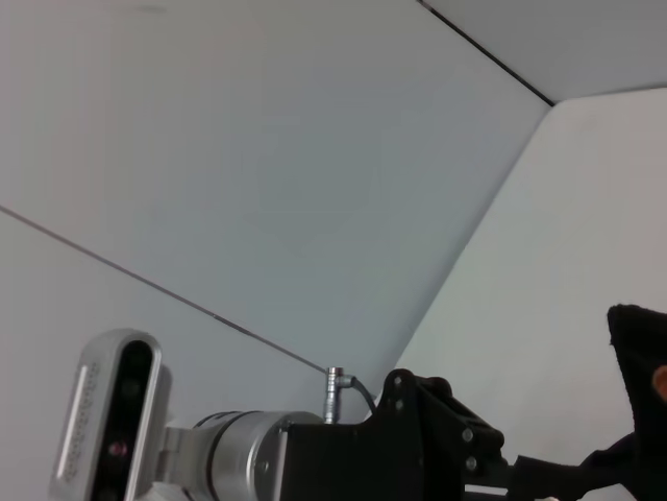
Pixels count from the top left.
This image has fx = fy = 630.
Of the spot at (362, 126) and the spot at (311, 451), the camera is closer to the spot at (311, 451).
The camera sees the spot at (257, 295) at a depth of seventy-three centimetres.
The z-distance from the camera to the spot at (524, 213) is sixty-eight centimetres.
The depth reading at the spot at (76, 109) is sixty-three centimetres.
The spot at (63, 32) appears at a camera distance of sixty-two centimetres.
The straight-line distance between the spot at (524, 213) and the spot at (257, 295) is thirty-one centimetres.
